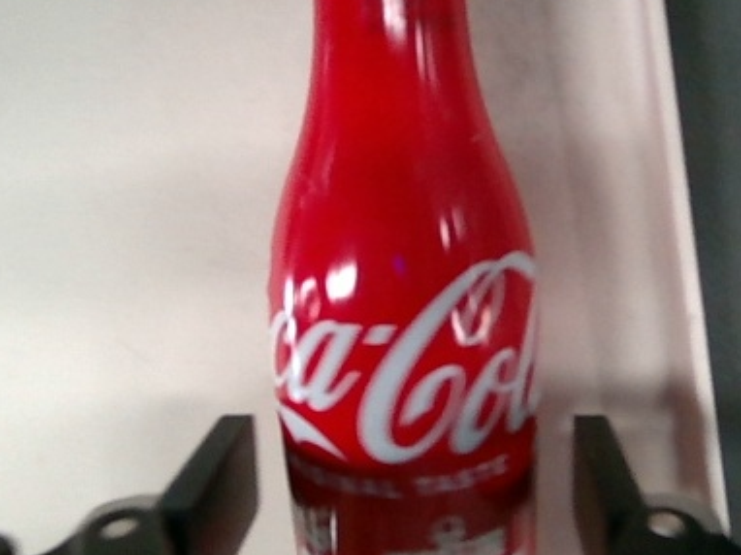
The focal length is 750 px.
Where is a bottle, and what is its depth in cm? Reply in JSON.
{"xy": [404, 286], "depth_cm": 12.3}
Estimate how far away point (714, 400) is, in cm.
17.1
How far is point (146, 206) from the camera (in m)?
0.199
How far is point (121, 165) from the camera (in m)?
0.199
